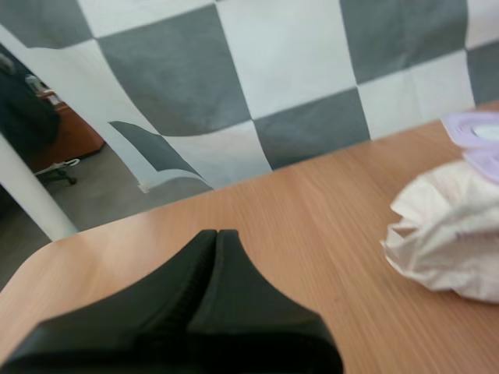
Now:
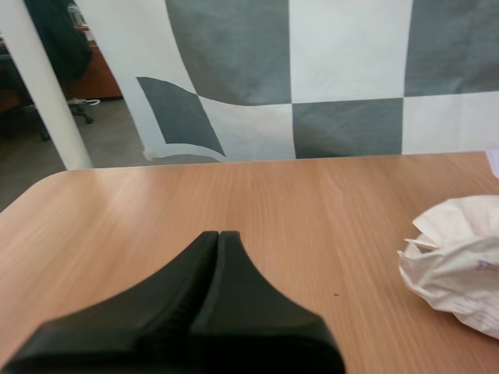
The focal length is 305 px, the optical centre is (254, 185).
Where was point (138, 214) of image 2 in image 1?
[129, 268]
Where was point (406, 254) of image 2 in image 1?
[388, 242]
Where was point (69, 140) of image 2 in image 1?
[46, 212]
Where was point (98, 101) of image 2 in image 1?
[77, 160]
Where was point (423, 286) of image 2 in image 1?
[414, 270]
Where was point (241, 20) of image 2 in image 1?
[182, 55]
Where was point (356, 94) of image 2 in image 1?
[311, 95]
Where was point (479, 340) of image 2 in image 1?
[484, 308]
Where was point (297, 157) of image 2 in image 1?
[272, 168]
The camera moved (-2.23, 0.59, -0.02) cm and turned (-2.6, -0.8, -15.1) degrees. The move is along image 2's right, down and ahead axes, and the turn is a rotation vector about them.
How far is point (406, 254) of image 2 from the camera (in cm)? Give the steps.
Match in image 1: (388, 242)
Lens distortion: small
Without the rotation = (388, 242) rotated by (2.6, 0.8, 15.1) degrees = (374, 261)
Disparity in x = 374 − 406 = -32 px
Pixels from centre = 374 − 254 = 120 px
Depth = (focal length × move right − pixels from centre × move ahead) ÷ disparity = (305 × (-2.23) − 120 × (-0.02)) ÷ (-32) = (-680.15 − (-2.4)) ÷ (-32) = -677.75 ÷ (-32) = 21.2 cm
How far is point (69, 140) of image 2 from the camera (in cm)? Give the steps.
Match in image 1: (46, 212)
Lens distortion: small
Without the rotation = (46, 212) rotated by (2.6, 0.8, 15.1) degrees = (54, 144)
Disparity in x = 54 − 69 = -15 px
Pixels from centre = 54 − 254 = -200 px
Depth = (focal length × move right − pixels from centre × move ahead) ÷ disparity = (305 × (-2.23) − (-200) × (-0.02)) ÷ (-15) = (-680.15 − 4) ÷ (-15) = -684.15 ÷ (-15) = 45.6 cm
